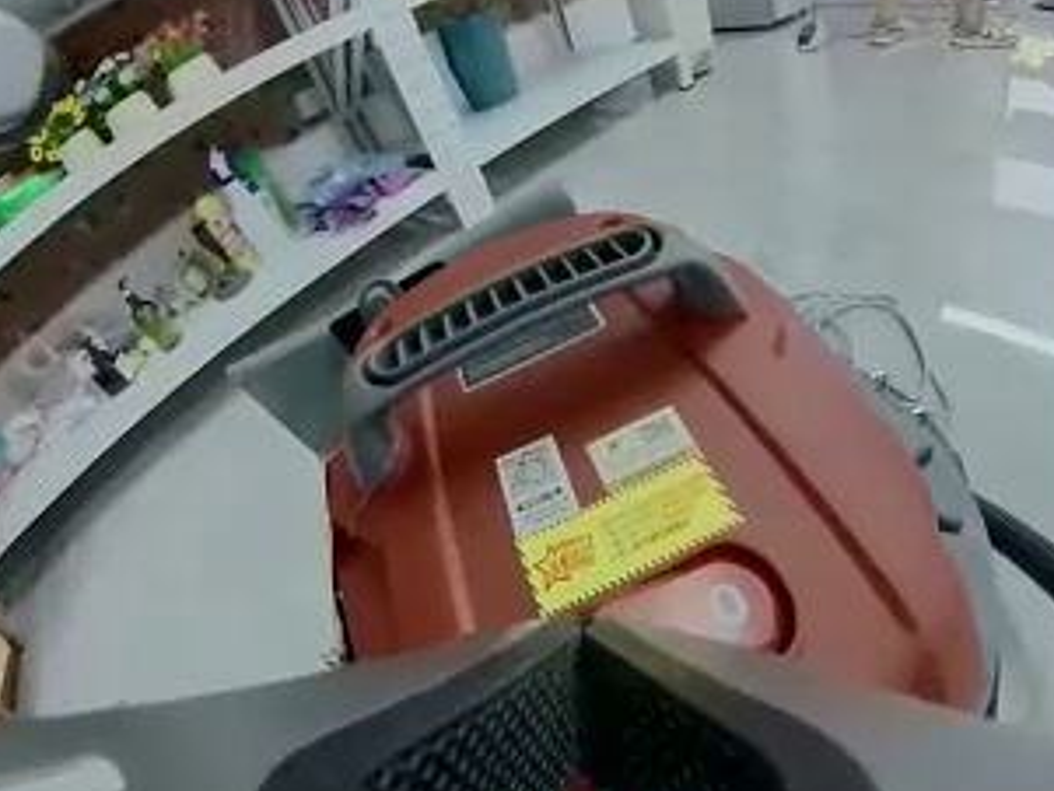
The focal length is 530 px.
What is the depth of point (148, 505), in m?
0.84
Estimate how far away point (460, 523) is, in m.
0.14
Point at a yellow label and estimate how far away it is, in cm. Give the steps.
Pixel: (677, 505)
Opposite edges: (530, 583), (720, 485)
Span in pixels = √((720 − 530)² + (583 − 485)²) = 214 px
Actual span ≈ 5.3 cm
Depth = focal length × actual span / span in pixels = 530 × 5.3 / 214 = 13.1 cm
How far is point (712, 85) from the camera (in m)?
1.52
